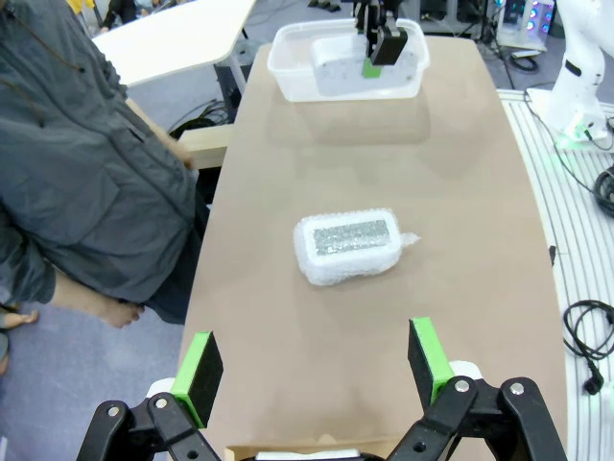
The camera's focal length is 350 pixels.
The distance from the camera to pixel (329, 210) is 58.8 centimetres.
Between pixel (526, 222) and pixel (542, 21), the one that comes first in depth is pixel (526, 222).
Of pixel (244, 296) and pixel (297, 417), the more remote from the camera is pixel (244, 296).
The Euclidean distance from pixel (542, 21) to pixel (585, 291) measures 258.7 centimetres.
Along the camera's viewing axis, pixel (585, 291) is 56.2 centimetres out.
